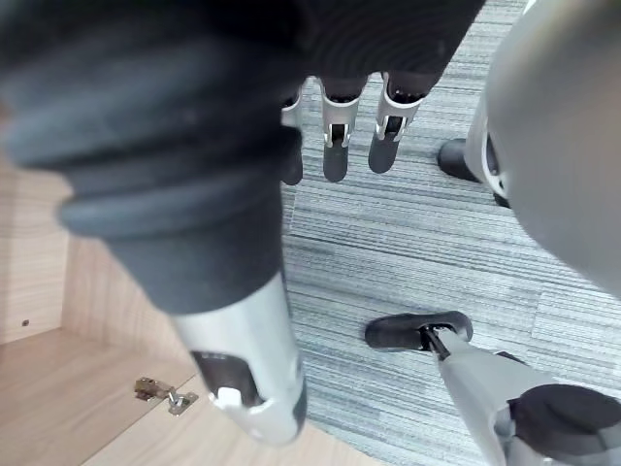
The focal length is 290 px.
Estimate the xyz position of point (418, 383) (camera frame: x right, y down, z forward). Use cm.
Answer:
(22.2, 26.7, 56.0)

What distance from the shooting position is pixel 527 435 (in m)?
0.23

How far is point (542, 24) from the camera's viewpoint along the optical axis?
0.15 meters

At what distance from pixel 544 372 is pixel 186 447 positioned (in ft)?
1.97

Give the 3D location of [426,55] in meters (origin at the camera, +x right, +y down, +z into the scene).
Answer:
(0.029, -0.044, 0.069)

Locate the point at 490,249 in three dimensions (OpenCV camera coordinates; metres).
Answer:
(0.336, 0.009, 0.524)

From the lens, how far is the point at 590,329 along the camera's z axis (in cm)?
49.4

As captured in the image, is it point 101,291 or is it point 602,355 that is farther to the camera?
point 101,291

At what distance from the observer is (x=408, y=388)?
0.56 metres

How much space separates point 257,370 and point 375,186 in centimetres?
54.0

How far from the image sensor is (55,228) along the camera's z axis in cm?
60.3

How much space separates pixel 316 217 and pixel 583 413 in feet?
1.50

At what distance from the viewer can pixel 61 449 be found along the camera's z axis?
0.34m

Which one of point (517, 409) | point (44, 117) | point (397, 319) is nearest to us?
point (44, 117)

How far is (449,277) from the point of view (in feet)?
1.77

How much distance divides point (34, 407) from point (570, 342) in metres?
0.84

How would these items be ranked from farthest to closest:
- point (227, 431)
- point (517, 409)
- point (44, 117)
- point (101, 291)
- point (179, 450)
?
1. point (101, 291)
2. point (227, 431)
3. point (179, 450)
4. point (517, 409)
5. point (44, 117)

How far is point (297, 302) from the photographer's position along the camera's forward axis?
1.992ft

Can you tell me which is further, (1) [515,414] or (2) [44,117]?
(1) [515,414]

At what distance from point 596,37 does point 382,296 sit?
487mm

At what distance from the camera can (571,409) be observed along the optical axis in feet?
0.72

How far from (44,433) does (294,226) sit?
1.566ft

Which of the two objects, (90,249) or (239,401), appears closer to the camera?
(239,401)
